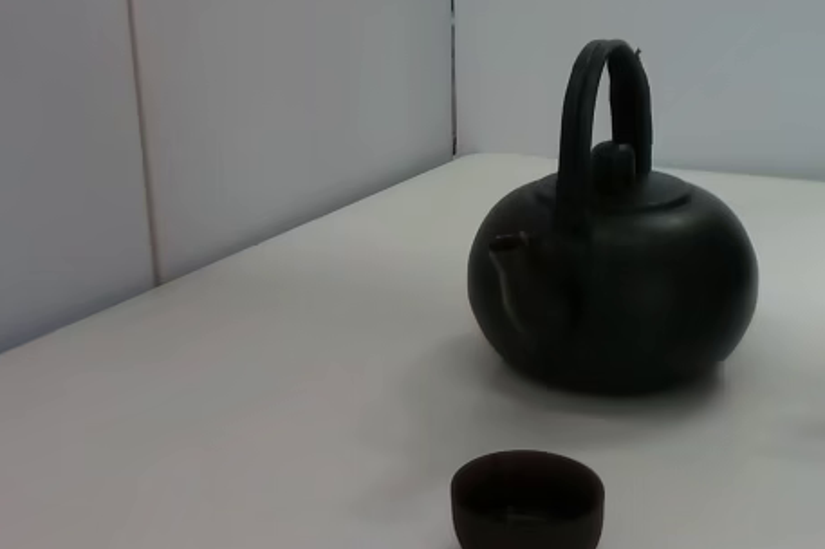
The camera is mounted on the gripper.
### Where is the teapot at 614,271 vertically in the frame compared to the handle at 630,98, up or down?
Down.

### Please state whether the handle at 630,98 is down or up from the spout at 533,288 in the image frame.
Up.

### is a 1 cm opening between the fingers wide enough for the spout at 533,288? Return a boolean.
False

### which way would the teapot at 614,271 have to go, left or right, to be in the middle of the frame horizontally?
Left.

